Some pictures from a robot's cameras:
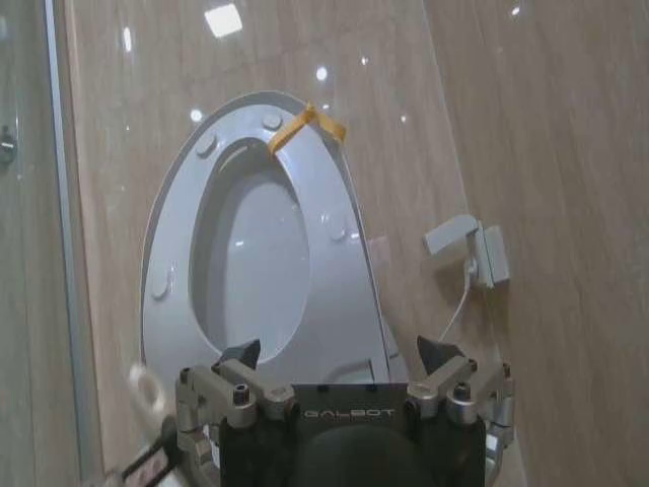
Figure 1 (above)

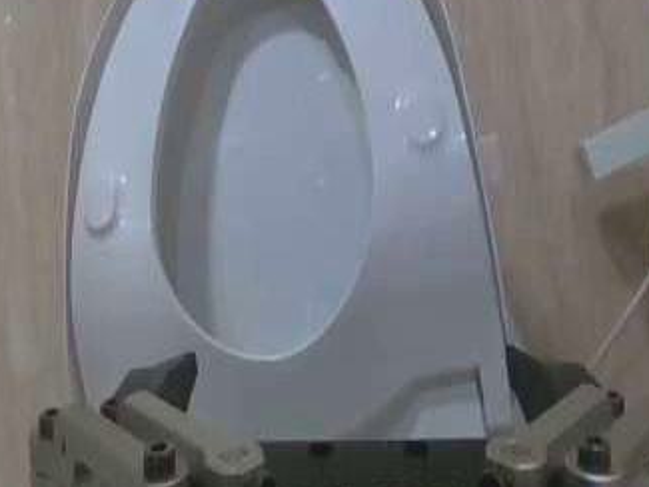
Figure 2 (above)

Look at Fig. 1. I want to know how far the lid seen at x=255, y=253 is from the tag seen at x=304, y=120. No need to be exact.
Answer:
Around 8 inches, point to point.
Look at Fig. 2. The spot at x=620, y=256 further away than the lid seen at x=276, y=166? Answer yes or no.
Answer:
Yes.
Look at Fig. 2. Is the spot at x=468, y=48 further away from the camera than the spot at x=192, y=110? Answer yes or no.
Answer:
Yes.
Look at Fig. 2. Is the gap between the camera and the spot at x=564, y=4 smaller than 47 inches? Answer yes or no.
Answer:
Yes.
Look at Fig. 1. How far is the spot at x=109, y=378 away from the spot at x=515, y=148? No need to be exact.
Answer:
About 40 inches, straight-line.
